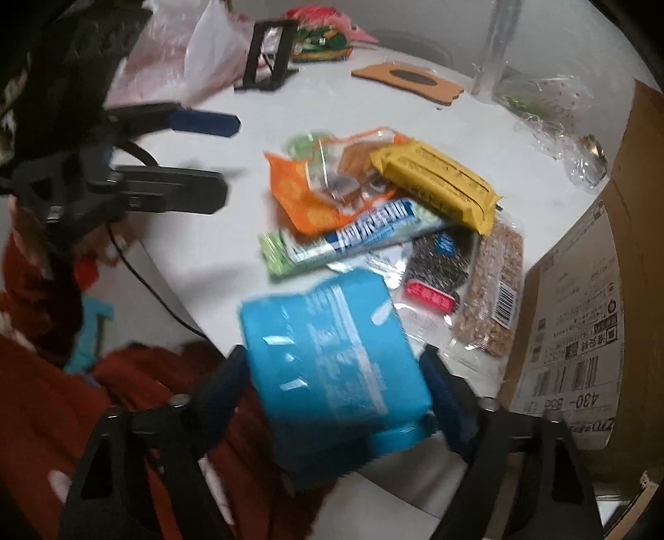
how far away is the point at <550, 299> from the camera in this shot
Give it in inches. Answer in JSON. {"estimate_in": 4.4}
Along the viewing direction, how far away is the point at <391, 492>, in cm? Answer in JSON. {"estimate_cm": 10.3}
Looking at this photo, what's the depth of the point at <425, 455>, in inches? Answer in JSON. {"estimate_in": 4.4}
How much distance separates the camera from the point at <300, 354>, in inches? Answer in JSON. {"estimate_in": 3.8}
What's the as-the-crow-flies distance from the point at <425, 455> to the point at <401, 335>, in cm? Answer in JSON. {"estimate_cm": 8.0}
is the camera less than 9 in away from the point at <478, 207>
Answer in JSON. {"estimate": true}
